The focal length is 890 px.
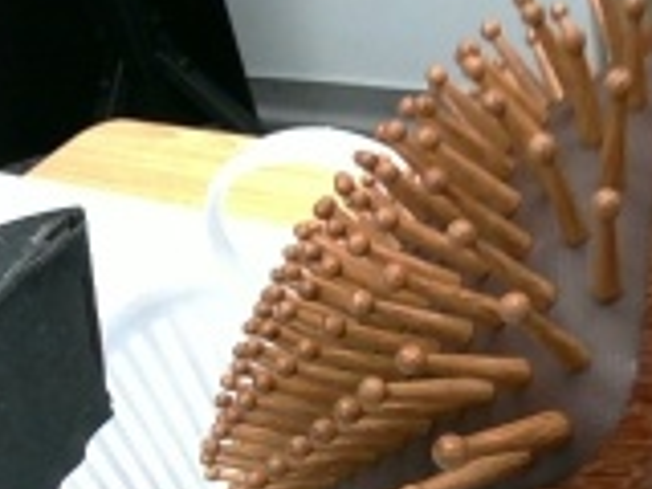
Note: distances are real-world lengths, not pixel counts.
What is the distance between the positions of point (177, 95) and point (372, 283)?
1.53m

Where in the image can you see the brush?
[535,328]

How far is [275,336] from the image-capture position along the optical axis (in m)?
0.13

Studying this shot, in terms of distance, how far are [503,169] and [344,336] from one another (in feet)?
0.08

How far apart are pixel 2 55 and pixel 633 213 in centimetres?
149.5

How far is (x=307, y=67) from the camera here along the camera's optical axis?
1708mm

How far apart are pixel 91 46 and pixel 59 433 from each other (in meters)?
1.55

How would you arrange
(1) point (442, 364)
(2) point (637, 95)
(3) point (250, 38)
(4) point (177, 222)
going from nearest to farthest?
(1) point (442, 364), (2) point (637, 95), (4) point (177, 222), (3) point (250, 38)

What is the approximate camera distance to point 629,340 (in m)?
0.09

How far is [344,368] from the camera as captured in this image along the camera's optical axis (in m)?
0.10

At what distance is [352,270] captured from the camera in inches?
3.92

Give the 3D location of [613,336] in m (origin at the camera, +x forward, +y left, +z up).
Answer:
(0.093, -0.031, -0.010)

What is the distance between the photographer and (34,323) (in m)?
0.09

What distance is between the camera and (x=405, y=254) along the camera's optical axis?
9.5 cm

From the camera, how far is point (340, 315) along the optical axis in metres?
0.10

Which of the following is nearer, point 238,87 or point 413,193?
point 413,193

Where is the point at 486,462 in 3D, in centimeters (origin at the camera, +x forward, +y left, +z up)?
(8.1, -1.5, -2.0)
